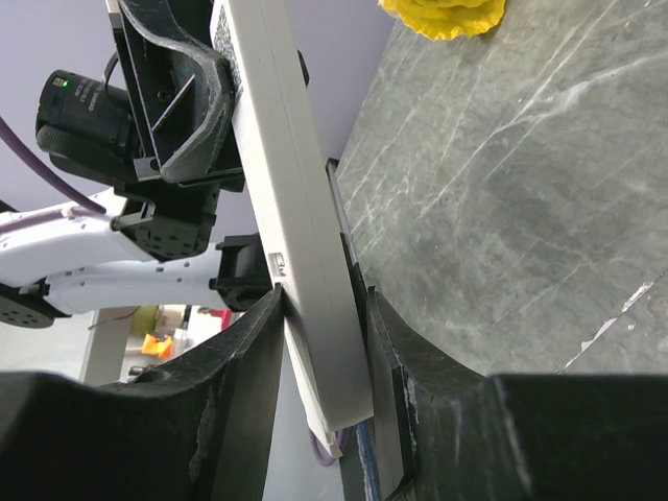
real distance the spot at pixel x=61, y=33 to the remote near x=287, y=219	59.8 centimeters
real distance the spot at pixel x=565, y=185 to the spot at pixel x=57, y=48	63.3 centimeters
real distance the spot at pixel x=116, y=347 to the spot at pixel x=237, y=163	88.4 centimeters
real distance the spot at pixel x=542, y=204 to the spot at pixel x=613, y=104	6.2 centimeters
front-most of the spot at pixel x=542, y=204, the remote near x=287, y=219	the remote near x=287, y=219
